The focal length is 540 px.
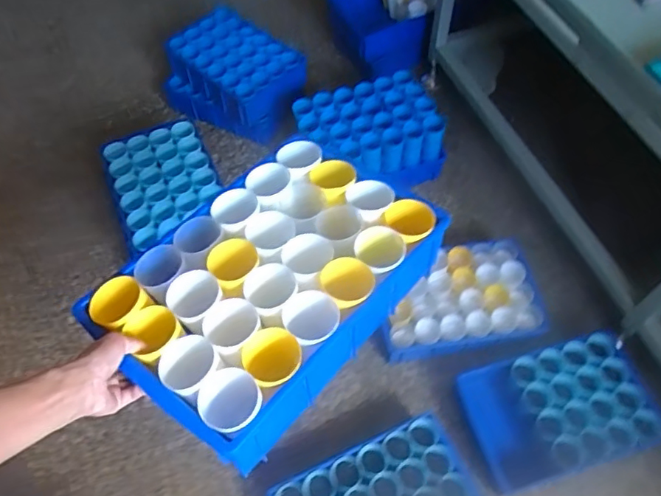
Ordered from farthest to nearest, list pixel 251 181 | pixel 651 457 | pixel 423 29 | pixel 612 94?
pixel 423 29, pixel 651 457, pixel 612 94, pixel 251 181

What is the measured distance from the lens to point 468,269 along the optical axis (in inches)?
53.96

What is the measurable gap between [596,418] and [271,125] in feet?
3.796

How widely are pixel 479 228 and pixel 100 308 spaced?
1.177m

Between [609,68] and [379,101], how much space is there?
61.0 cm

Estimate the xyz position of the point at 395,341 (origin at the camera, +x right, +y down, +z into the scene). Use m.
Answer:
(0.153, 0.221, 1.273)

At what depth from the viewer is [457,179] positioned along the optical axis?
1.636m

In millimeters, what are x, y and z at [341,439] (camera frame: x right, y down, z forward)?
(27, 449, 1262)

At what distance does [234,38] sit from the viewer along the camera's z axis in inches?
63.57

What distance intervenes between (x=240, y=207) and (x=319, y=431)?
739 millimetres

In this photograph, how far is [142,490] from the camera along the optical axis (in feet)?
3.911

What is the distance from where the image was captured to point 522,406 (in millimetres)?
1201

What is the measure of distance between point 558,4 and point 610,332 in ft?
2.473

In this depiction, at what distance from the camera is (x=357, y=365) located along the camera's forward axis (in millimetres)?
1321

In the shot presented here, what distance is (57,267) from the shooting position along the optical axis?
4.797 feet

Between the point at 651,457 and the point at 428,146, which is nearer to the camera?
the point at 651,457

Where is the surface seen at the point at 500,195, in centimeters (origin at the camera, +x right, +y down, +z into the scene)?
(51.6, -15.8, 163.1)

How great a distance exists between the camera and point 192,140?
1.421m

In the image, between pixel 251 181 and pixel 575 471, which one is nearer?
pixel 251 181

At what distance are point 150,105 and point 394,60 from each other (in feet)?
2.635

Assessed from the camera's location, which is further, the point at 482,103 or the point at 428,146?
the point at 482,103

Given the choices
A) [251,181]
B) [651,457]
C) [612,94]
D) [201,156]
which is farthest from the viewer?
[201,156]

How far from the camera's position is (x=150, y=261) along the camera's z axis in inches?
25.91
